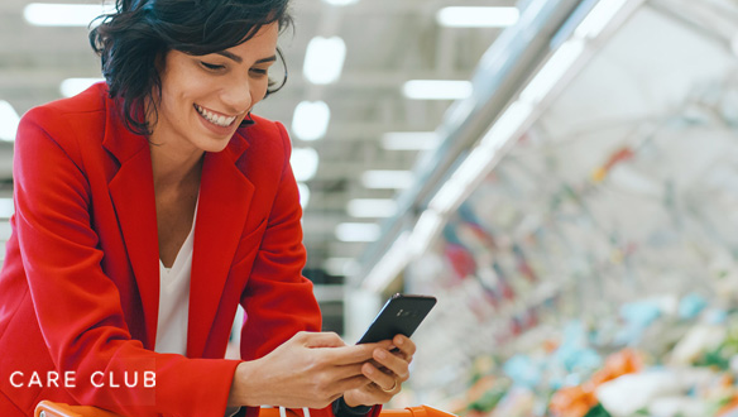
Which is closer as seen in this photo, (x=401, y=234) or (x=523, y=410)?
(x=523, y=410)

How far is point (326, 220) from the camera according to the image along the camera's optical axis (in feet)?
58.2

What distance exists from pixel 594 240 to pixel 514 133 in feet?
3.07

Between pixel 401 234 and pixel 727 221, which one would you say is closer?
pixel 727 221

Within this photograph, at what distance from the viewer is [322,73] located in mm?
8605

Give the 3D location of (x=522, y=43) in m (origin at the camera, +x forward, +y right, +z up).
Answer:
(3.09, 0.54, 0.58)

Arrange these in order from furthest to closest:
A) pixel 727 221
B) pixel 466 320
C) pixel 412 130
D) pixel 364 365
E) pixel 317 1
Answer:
pixel 412 130 → pixel 317 1 → pixel 466 320 → pixel 727 221 → pixel 364 365

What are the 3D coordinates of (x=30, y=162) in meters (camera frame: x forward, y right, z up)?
(1.40, -0.54, 0.07)

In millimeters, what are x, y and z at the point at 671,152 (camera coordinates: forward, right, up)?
(3624, 1251, 232)

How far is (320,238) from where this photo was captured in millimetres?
19377

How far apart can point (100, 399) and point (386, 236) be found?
635 centimetres

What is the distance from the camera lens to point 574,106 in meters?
3.73

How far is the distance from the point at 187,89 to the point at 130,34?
13 cm

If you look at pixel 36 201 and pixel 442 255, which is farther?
pixel 442 255

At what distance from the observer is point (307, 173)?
13.1 metres

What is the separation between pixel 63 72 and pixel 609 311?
6.90 m

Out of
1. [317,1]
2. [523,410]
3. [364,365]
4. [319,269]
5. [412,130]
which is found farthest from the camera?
[319,269]

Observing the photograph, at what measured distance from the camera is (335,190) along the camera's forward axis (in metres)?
16.5

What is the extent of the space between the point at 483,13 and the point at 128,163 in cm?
616

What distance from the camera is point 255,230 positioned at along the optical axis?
163 cm

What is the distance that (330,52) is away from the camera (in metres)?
8.14

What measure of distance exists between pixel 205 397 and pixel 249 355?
423 mm

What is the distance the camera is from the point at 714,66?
3168 mm
